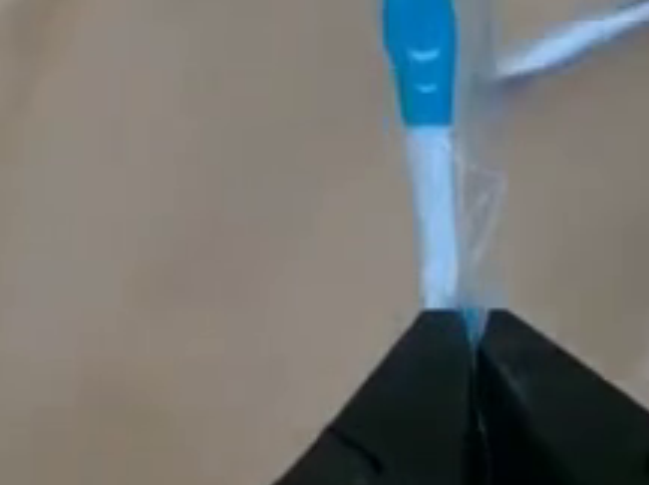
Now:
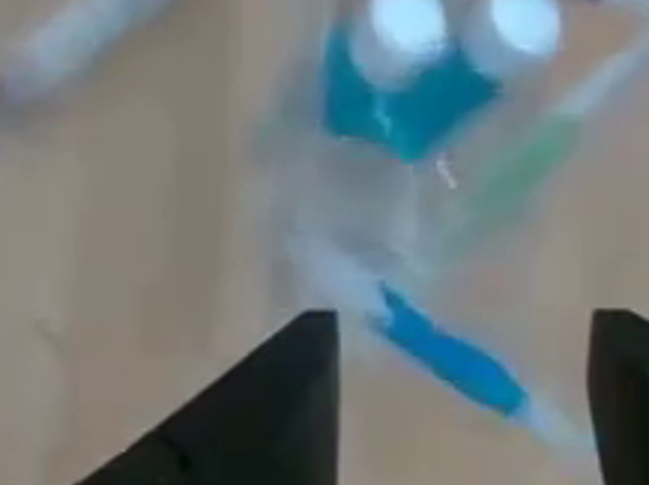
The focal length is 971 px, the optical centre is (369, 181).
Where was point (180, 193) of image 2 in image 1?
[632, 245]
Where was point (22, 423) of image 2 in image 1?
hidden
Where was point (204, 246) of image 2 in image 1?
[648, 313]
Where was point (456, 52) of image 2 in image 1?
out of view
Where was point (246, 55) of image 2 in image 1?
out of view
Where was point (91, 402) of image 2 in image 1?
hidden
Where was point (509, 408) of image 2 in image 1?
out of view
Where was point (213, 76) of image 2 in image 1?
out of view
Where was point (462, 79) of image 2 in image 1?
out of view
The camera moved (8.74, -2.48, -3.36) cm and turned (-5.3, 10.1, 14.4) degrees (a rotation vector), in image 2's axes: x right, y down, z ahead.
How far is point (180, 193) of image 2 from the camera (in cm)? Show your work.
In image 1: (632, 245)
Lens distortion: small
With the camera's turn undone = (632, 245) rotated by (5.3, -10.1, -14.4) degrees = (453, 111)
Parallax in x = 453 - 180 = 273 px
Pixels from centre = 453 - 369 = 84 px
Depth = (focal length * move right - pixels from centre * move ahead) / parallax = (971 * 8.74 - 84 * (-3.36)) / 273 = (8486.54 - (-282.24)) / 273 = 8768.78 / 273 = 32.1 cm
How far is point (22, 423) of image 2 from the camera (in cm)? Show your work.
In image 1: hidden, so can't triangulate
Estimated depth: about 28.5 cm
